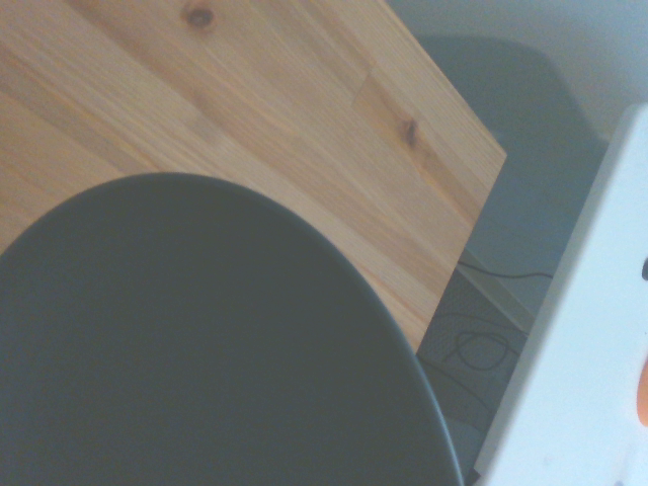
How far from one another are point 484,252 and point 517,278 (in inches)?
5.32

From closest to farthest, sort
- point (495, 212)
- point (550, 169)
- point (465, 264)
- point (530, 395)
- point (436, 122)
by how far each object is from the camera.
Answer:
point (436, 122), point (530, 395), point (550, 169), point (495, 212), point (465, 264)

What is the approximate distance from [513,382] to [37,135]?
1.567ft

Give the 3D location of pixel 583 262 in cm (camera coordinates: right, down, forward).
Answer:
(27.3, 1.3, 64.2)

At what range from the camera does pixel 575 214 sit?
3.744 feet

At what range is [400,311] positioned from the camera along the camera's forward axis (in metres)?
0.50

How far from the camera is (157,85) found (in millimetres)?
357

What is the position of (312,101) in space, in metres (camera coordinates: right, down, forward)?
(-0.006, -0.104, 0.429)

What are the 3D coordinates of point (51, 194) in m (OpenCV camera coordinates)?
(-0.142, -0.029, 0.325)

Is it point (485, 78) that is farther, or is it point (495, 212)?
point (495, 212)

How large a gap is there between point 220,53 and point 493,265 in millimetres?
1214

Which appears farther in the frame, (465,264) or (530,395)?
(465,264)

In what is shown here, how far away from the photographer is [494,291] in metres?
1.65

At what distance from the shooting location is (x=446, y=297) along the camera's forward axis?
162.7cm

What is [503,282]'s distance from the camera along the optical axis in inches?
62.14

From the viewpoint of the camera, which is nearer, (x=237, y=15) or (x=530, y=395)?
(x=237, y=15)

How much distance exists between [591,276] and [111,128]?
516mm

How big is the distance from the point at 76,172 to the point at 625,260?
0.60 metres

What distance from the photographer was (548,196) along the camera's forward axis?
3.714 feet

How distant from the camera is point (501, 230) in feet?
4.32

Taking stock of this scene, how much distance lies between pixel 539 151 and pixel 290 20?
0.73 metres

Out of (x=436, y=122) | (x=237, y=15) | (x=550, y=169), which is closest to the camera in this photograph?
(x=237, y=15)

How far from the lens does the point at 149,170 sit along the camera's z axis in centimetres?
35.8
